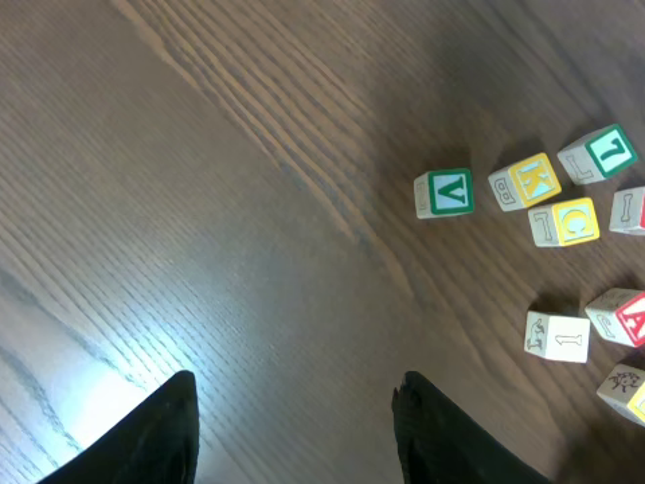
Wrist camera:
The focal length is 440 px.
How far left or right should I steer the arm to line up with the yellow-faced cube at [563, 222]?
a. left by 19 cm
b. right by 19 cm
b.
What distance lies between the block at [634, 391] and the tips of the gripper?
a. 21 cm
b. 14 cm
c. 32 cm
d. 48 cm
c.
By how much should the gripper move forward to bring its tips level with the yellow-faced cube at [563, 222]?
a. 20 cm
b. 49 cm
c. 13 cm
d. 32 cm
a.
